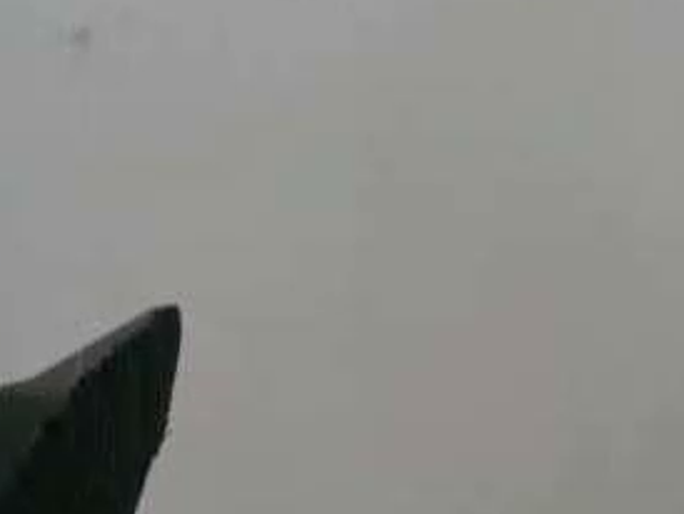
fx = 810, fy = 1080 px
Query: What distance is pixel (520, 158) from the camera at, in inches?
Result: Approximately 20.0 in.
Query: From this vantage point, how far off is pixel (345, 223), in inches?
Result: It's about 21.1 in away.
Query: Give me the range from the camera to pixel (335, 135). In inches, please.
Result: It's about 21.0 in away.
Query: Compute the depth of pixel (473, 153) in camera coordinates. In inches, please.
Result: Pixel (473, 153) sits about 20.2 in away.
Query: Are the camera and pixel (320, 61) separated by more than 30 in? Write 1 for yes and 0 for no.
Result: 0
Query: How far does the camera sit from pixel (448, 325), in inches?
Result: It's 20.6 in away.
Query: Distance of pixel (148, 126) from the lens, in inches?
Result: Maybe 22.1 in.
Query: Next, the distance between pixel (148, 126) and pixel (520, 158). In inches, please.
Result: Estimated: 9.7 in.
